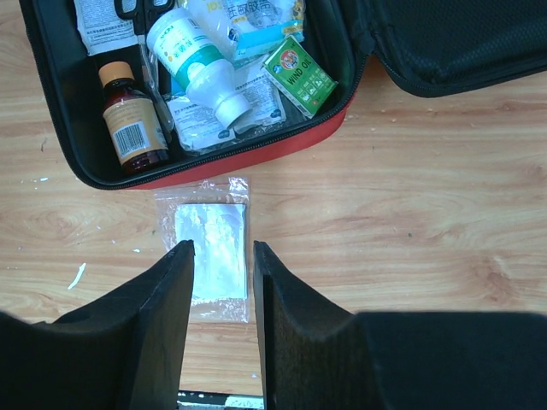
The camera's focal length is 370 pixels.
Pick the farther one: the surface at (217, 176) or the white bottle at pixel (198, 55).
The surface at (217, 176).

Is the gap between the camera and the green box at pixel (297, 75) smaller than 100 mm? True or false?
False.

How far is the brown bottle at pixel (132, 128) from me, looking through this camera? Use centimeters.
29.6 cm.

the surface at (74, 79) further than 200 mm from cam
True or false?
True.

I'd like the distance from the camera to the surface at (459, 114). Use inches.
12.8 in.

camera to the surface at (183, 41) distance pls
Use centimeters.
28.0 cm.

